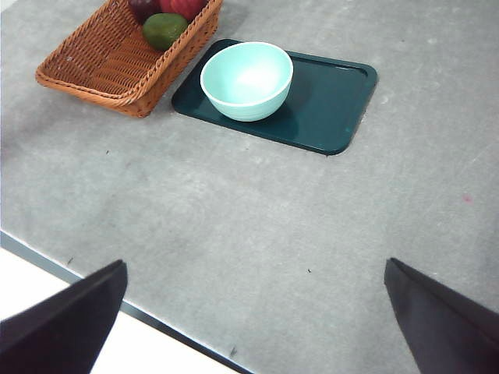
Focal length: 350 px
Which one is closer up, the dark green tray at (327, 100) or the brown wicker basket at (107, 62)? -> the dark green tray
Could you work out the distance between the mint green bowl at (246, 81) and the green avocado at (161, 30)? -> about 0.159 m
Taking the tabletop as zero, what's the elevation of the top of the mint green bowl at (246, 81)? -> about 0.060 m
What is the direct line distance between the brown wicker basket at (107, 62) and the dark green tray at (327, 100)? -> about 0.370 m
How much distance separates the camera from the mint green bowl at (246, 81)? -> about 0.503 m
